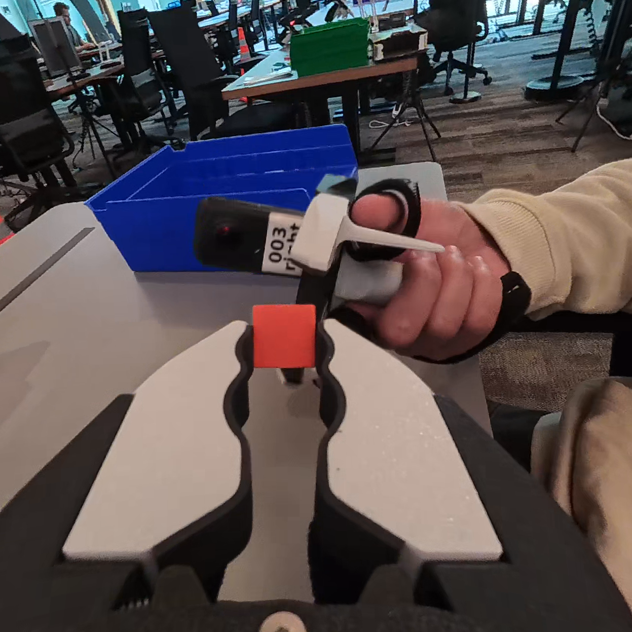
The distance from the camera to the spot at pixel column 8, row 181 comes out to 3.60m.
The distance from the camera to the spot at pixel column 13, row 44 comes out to 2.38m.
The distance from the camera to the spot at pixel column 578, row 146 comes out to 2.59m.
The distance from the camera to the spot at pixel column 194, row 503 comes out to 0.07m.
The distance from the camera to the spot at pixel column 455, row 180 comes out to 2.48m.
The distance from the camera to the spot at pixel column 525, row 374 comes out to 1.26m.
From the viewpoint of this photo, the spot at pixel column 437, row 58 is 3.95m away.
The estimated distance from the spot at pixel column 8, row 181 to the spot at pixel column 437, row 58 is 3.96m.
